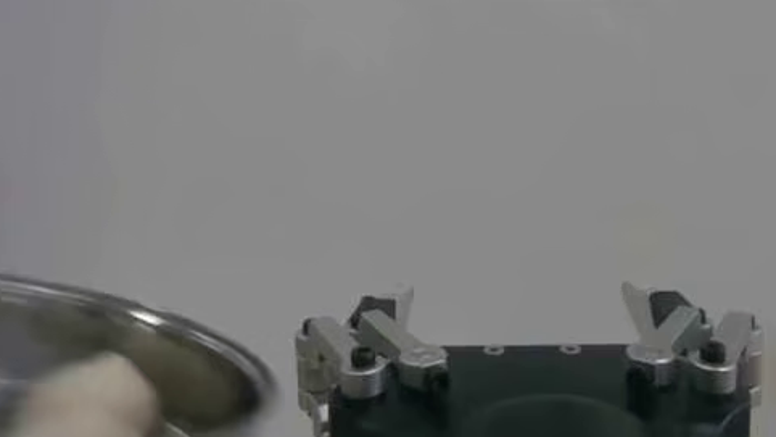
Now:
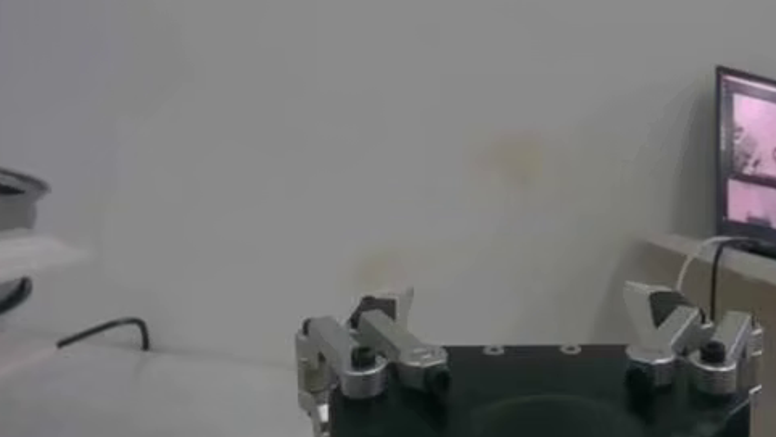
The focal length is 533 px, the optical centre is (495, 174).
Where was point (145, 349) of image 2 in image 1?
out of view
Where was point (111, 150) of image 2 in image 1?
[340, 305]
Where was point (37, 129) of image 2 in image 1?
[284, 277]
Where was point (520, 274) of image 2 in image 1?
out of view
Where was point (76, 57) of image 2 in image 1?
[327, 210]
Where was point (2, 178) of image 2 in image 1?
[243, 353]
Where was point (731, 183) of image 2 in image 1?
out of view
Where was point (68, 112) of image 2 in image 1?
[311, 262]
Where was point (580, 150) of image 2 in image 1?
out of view
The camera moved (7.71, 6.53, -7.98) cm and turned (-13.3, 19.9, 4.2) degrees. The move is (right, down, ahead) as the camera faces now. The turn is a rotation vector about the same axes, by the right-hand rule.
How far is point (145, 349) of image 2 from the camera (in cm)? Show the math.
In image 1: out of view, so can't triangulate
Depth by eye: about 63.5 cm
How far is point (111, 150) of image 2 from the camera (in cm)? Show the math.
In image 1: (340, 305)
Lens distortion: small
Corrected for the turn = (340, 305) rotated by (13.3, -19.9, -4.2) degrees = (124, 209)
Disparity in y = 209 - 150 = 59 px
Pixels from centre = 209 - 174 = 35 px
Depth = (focal length * move down - pixels from centre * move ahead) / disparity = (533 * 6.53 - 35 * (-7.98)) / 59 = (3480.49 - (-279.3)) / 59 = 3759.79 / 59 = 63.7 cm
